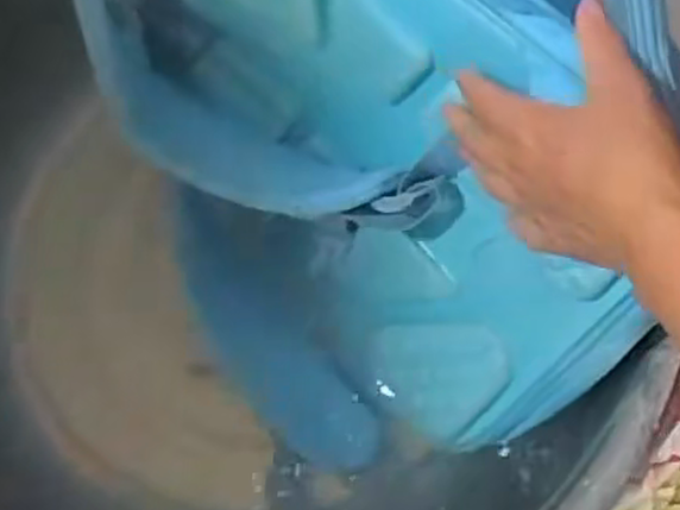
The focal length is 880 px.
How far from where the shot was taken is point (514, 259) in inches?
20.78

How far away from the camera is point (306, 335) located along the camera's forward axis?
0.618 m

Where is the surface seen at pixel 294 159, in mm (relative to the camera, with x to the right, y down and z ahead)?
(-28, -62, 583)

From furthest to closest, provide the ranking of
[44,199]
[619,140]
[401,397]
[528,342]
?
[44,199] → [401,397] → [528,342] → [619,140]

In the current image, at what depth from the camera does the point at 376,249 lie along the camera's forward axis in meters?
0.605

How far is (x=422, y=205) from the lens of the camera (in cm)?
53.6

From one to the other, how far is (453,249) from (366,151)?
84mm

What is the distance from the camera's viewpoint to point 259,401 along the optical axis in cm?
61.6

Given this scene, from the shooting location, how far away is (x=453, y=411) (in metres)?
0.577

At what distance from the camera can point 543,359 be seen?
0.531 meters

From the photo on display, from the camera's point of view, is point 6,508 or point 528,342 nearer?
point 528,342

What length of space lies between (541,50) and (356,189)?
16.2 centimetres

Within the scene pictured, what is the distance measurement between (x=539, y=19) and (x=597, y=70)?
5.5 cm

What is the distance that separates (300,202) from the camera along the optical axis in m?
0.546

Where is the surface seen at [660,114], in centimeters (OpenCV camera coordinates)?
(13.1, -5.7, 34.5)

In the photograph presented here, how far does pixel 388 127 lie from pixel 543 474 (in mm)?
245

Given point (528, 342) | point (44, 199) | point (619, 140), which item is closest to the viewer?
point (619, 140)

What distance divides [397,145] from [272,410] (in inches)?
7.75

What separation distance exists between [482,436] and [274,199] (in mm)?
201

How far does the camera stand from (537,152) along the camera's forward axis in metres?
0.367

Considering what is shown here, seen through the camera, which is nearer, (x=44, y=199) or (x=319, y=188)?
(x=319, y=188)

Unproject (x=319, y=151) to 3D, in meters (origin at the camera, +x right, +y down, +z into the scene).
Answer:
(-0.013, -0.070, 0.603)
